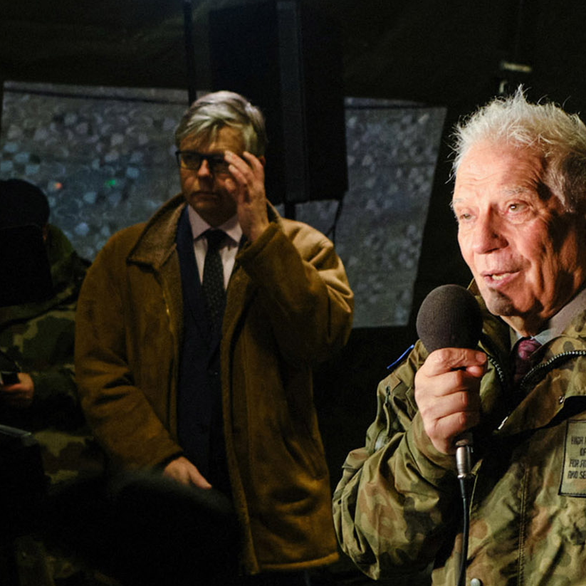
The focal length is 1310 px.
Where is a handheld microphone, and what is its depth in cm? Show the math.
Location: (451, 332)
Edges: (446, 283), (466, 477)
Apparent size = √((466 − 446)² + (477 − 283)²) = 195 px
Actual size ≈ 27.7 cm
Distance from the camera = focal length × actual size ÷ apparent size = 1310 × 27.7 ÷ 195 = 186.1 cm
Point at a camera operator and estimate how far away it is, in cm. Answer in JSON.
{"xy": [51, 431], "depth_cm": 327.7}
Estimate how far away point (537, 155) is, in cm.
192.7
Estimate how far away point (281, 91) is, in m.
3.335
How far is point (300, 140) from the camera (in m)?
3.328
